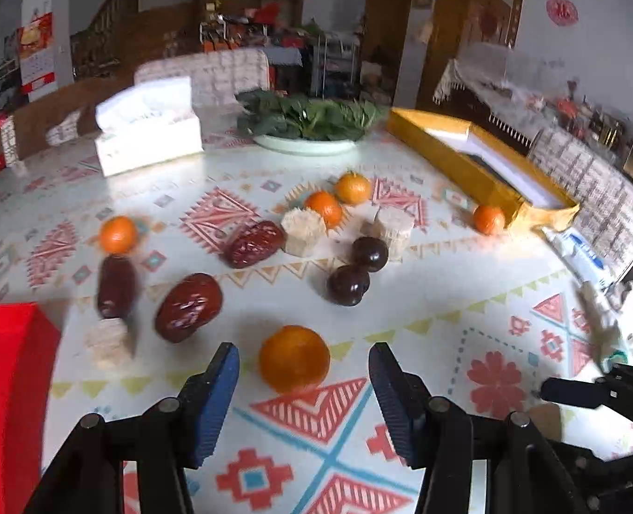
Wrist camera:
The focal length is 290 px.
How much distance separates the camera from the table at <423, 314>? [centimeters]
about 18 cm
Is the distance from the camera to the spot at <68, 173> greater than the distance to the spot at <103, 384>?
yes
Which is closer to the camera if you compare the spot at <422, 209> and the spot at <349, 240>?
the spot at <349, 240>
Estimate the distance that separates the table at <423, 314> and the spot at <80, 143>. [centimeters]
about 64 cm
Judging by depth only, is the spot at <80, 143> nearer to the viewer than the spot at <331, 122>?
no
